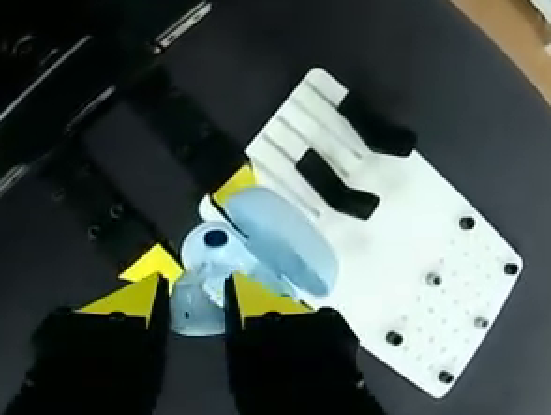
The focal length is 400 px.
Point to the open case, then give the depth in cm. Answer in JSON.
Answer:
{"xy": [280, 237], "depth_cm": 13.1}

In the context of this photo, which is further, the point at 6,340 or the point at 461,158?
the point at 461,158

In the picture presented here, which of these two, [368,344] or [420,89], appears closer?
[368,344]

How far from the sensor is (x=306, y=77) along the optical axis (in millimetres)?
317

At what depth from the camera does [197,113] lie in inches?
5.78

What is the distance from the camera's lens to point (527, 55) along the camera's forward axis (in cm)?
132.5

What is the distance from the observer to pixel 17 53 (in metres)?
0.100

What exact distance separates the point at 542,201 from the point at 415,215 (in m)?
0.184

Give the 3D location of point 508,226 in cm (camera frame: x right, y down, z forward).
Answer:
(24.1, 3.0, 35.9)

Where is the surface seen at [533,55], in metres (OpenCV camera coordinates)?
(1.125, -0.561, 1.333)

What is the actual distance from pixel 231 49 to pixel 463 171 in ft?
0.801

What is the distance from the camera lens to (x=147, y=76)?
5.54 inches

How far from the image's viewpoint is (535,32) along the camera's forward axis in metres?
1.347

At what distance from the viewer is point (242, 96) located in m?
0.313

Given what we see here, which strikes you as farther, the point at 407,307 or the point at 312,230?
the point at 407,307

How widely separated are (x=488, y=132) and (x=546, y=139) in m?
0.101

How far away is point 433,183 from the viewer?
0.336 meters

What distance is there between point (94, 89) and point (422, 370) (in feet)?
1.128

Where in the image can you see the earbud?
[197,301]
